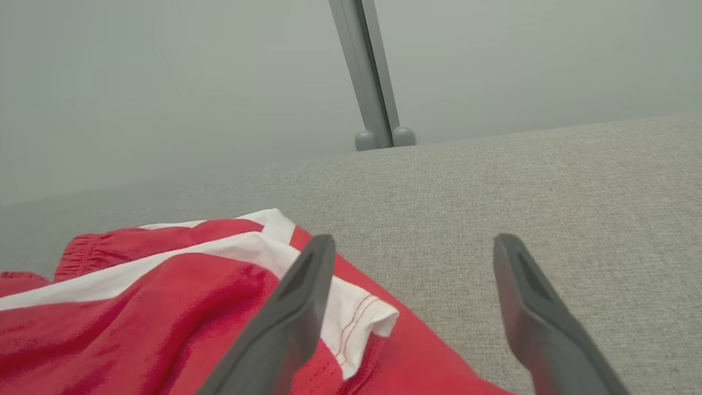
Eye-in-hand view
- For the garment at pixel <134, 337> and the surface at <169, 182>, which is farther from the camera?
= surface at <169, 182>
- For the surface at <418, 6> and the surface at <37, 223>, which is farther from the camera?
= surface at <418, 6>
- For the surface at <414, 162> and the surface at <362, 25>, which is farther from the camera?
= surface at <362, 25>
- For the surface at <307, 210> and the surface at <228, 73>, which is farther from the camera?
= surface at <228, 73>
- I'm wondering how far the garment at pixel <134, 337> is from the surface at <37, 223>. I need it in cm. Just the number.
= 36.4
